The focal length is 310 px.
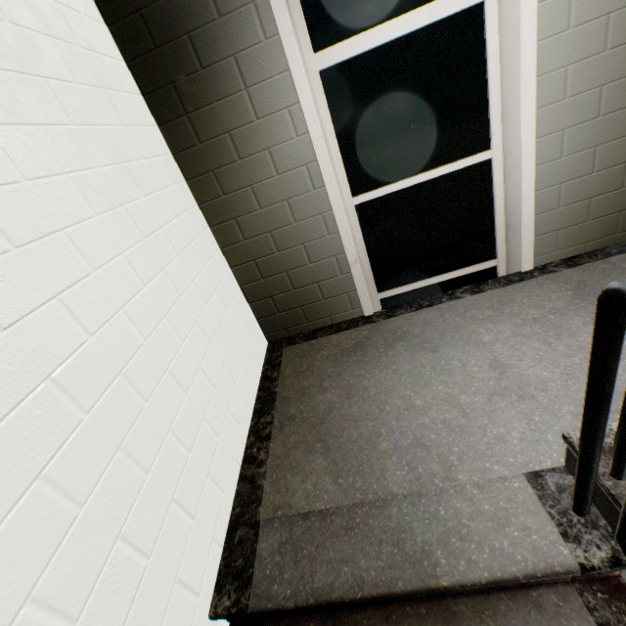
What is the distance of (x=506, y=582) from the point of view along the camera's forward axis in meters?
1.05

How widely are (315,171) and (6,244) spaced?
65.6 inches

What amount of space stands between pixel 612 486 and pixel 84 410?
1.70 metres

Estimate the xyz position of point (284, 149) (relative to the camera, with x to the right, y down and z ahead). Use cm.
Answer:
(-19, -106, 202)

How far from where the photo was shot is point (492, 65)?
193 cm

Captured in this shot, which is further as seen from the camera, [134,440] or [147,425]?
[147,425]

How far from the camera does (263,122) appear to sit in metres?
1.95

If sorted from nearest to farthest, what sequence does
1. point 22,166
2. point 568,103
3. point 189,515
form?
point 22,166 < point 189,515 < point 568,103

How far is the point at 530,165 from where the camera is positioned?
2045 millimetres

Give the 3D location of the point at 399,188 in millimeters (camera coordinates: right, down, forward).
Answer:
(635, -915, 2297)

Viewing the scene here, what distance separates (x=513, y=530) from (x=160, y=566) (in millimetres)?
1263

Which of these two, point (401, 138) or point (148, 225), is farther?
point (401, 138)

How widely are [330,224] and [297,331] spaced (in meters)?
0.96

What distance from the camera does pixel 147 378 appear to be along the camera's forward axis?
128cm

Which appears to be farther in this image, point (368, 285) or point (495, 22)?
point (368, 285)

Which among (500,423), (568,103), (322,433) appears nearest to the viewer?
(500,423)

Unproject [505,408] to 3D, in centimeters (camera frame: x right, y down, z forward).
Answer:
(95, 47, 154)

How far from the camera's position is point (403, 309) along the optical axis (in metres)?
2.53

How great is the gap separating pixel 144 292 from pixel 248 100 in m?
1.34

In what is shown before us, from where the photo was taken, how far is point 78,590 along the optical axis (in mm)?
830

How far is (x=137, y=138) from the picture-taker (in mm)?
1707

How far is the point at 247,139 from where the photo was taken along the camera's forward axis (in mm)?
1996

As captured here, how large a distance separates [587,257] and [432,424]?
6.07ft
